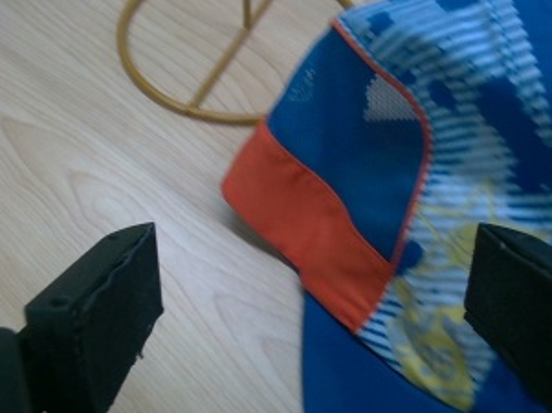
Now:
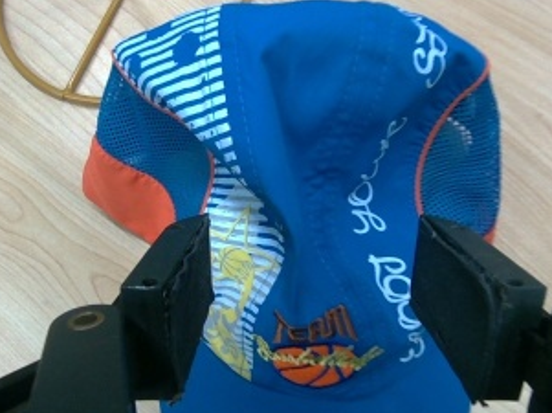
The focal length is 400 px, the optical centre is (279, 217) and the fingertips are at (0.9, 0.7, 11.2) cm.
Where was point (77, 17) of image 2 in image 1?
[200, 48]
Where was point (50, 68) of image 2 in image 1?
[171, 88]
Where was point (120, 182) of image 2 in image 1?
[277, 179]
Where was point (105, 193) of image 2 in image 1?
[252, 194]
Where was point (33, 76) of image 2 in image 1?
[156, 91]
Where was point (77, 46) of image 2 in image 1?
[200, 71]
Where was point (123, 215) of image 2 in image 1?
[266, 222]
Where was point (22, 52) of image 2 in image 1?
[143, 72]
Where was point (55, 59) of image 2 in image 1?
[177, 80]
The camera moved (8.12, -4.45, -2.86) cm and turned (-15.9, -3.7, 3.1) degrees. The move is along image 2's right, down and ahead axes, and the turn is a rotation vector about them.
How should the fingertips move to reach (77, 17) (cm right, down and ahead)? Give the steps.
In image 1: (200, 48)
Lens distortion: small
With the camera's turn undone = (200, 48) rotated by (15.9, 3.7, -3.1) degrees = (201, -96)
Shift in x = 201 - 77 = 124 px
Pixels from centre = 201 - 279 = -78 px
Depth = (focal length * move right - pixels from centre * move ahead) / shift = (400 * 8.12 - (-78) * (-2.86)) / 124 = (3248 - 223.08) / 124 = 3024.92 / 124 = 24.4 cm
Right of the camera: about -12.5 cm
Down from the camera: about -12.4 cm
Offset = (right, down, depth) - fingertips = (-12.5, -12.4, 24.4) - (0.9, 0.7, 11.2) = (-13.4, -13.1, 13.2) cm
Between the fingers? no
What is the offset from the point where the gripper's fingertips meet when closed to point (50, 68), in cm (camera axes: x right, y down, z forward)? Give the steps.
In image 1: (171, 88)
Lens distortion: small
With the camera's turn undone = (171, 88) rotated by (15.9, 3.7, -3.1) degrees = (174, -40)
Shift in x = 174 - 50 = 124 px
Pixels from centre = 174 - 279 = -105 px
Depth = (focal length * move right - pixels from centre * move ahead) / shift = (400 * 8.12 - (-105) * (-2.86)) / 124 = (3248 - 300.3) / 124 = 2947.7 / 124 = 23.8 cm
Right of the camera: about -13.8 cm
Down from the camera: about -9.0 cm
Offset = (right, down, depth) - fingertips = (-13.8, -9.0, 23.8) - (0.9, 0.7, 11.2) = (-14.7, -9.7, 12.6) cm
Between the fingers? no
